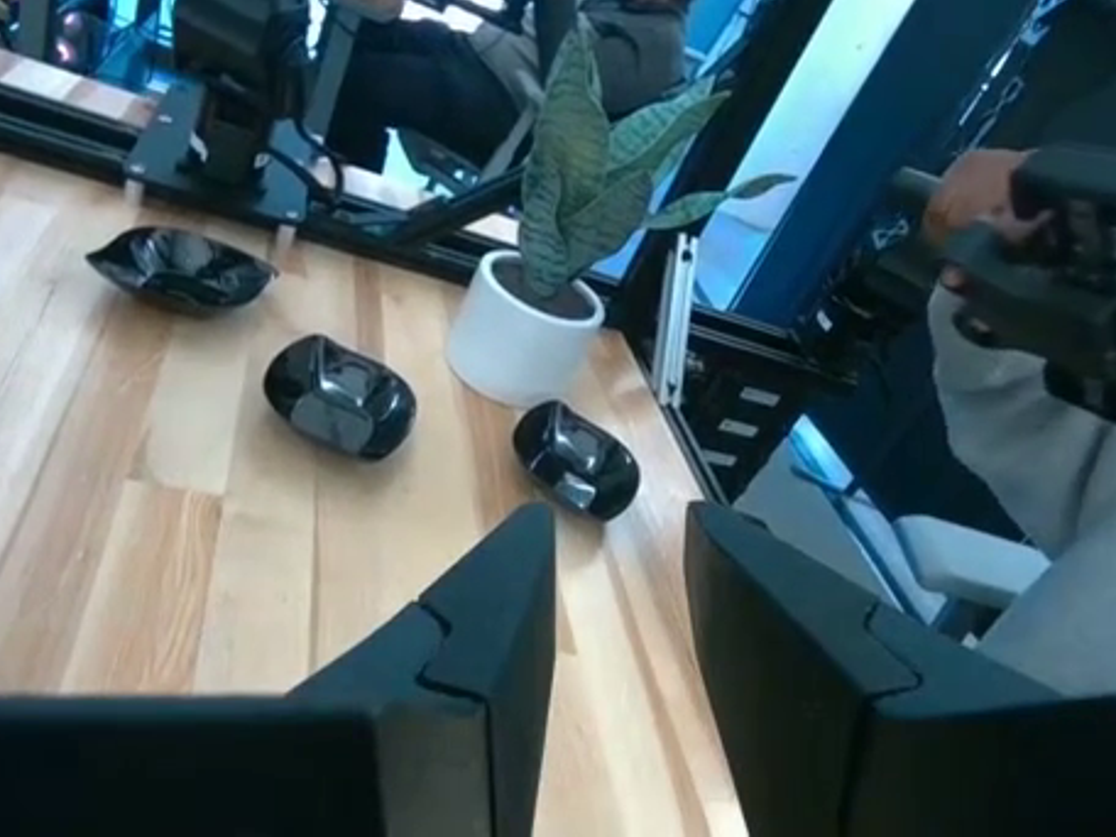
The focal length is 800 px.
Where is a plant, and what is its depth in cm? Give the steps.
Pixel: (600, 162)
Opposite edges: (563, 39), (655, 226)
Size in pixels = √((655 - 563)² + (226 - 39)²) = 208 px
Real size ≈ 12.6 cm
Depth = focal length × real size / size in pixels = 800 × 12.6 / 208 = 48.5 cm
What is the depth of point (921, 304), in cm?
75.7
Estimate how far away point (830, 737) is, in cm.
6.4
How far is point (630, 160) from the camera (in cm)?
49.2
